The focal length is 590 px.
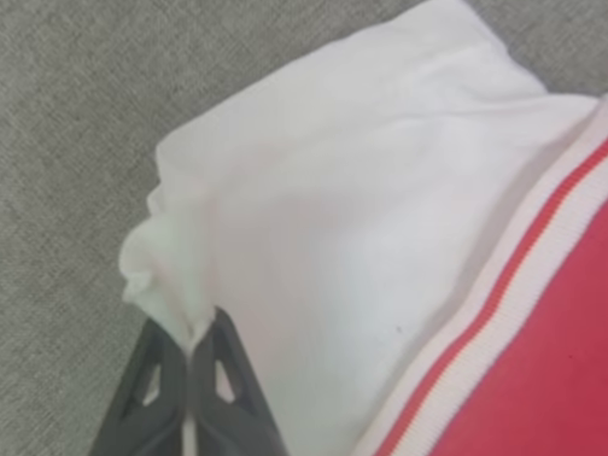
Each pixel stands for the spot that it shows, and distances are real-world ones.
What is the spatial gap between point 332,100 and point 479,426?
9.0 centimetres

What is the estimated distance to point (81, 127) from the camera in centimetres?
14.3

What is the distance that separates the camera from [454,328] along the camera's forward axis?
15.3 cm

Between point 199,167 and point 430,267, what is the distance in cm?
6.2

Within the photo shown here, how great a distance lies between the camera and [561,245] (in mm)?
156

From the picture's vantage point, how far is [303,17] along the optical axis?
5.95 inches

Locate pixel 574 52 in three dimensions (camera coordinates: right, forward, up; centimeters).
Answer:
(6.7, 16.1, 4.4)

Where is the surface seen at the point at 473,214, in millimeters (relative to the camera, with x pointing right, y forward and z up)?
(42, 154, 3)

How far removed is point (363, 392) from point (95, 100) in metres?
0.10

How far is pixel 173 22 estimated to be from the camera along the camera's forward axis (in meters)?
0.15

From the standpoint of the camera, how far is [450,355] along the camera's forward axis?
0.15 meters

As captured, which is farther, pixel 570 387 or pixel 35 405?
pixel 570 387

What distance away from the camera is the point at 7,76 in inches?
5.58

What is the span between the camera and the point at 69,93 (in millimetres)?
143

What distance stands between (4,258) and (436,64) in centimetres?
11.7

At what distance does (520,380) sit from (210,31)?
0.12 metres

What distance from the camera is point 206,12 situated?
14.8 centimetres

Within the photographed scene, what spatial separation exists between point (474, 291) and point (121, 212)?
0.297 ft

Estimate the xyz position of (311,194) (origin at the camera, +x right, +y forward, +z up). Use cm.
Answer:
(0.2, 14.4, 0.8)
